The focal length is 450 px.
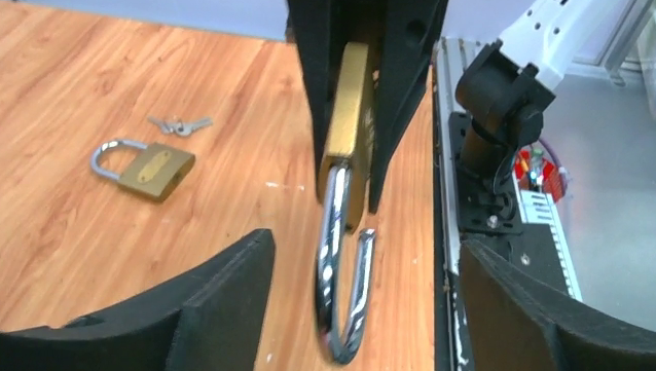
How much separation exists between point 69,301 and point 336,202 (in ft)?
1.135

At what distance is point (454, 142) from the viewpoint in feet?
1.774

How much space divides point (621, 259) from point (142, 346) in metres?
0.511

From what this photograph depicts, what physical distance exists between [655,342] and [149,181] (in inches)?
18.40

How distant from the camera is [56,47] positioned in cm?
64.0

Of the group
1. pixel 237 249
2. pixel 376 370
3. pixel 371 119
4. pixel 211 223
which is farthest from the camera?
pixel 211 223

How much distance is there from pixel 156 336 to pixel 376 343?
13.12 inches

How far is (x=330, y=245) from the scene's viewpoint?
133mm

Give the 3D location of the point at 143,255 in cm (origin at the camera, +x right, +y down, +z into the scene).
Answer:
(-16.9, 6.5, 42.5)

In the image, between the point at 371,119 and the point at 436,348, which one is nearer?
the point at 371,119

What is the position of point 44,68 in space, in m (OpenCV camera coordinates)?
(-0.367, -0.153, 0.609)

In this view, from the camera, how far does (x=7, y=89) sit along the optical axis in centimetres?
57.4

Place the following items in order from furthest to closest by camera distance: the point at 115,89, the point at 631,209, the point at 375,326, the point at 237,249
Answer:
the point at 115,89 > the point at 631,209 > the point at 375,326 > the point at 237,249

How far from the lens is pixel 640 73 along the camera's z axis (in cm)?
69.1

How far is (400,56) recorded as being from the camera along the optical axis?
0.172 m

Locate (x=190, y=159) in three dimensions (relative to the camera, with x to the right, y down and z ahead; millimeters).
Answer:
(-146, -28, 492)

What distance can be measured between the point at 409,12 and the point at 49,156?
1.554 ft

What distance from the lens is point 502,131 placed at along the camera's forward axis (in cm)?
42.4

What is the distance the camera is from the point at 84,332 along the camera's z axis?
6.4cm

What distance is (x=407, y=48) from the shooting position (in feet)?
0.559

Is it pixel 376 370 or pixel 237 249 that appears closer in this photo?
pixel 237 249

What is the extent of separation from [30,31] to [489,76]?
0.638 meters

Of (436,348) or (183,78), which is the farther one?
(183,78)
